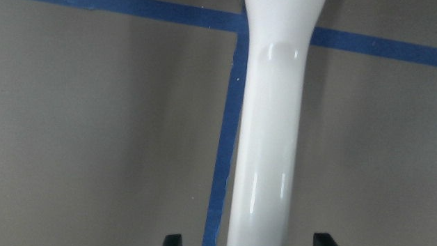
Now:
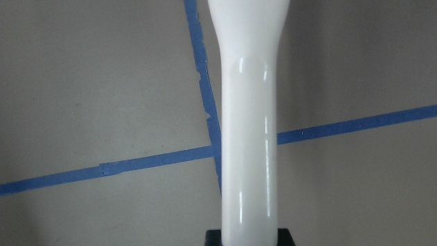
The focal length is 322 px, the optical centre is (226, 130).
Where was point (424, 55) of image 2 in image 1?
out of view
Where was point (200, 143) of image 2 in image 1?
[224, 4]
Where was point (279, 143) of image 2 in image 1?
[334, 46]
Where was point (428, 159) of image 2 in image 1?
out of view
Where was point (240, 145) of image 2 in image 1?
moved
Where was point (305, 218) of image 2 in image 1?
[324, 162]
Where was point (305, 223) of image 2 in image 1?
[321, 169]
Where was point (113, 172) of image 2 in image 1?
[82, 4]
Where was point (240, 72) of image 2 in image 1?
moved
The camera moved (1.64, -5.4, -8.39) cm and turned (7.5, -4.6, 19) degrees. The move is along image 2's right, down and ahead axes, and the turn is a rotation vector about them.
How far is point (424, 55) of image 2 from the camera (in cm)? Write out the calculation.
Same point in image 1: out of view, so can't triangulate
Depth by eye ≈ 25.1 cm
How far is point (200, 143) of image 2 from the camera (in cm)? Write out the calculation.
Same point in image 1: (224, 4)
Lens distortion: small
Without the rotation = (224, 4) rotated by (-7.5, 4.6, -19) degrees = (217, 53)
Disparity in y = 53 - 143 = -90 px
Pixels from centre = 53 - 130 = -77 px
Depth = (focal length * move down - pixels from centre * move ahead) / disparity = (322 * (-5.4) - (-77) * (-8.39)) / (-90) = (-1738.8 - 646.03) / (-90) = -2384.83 / (-90) = 26.5 cm
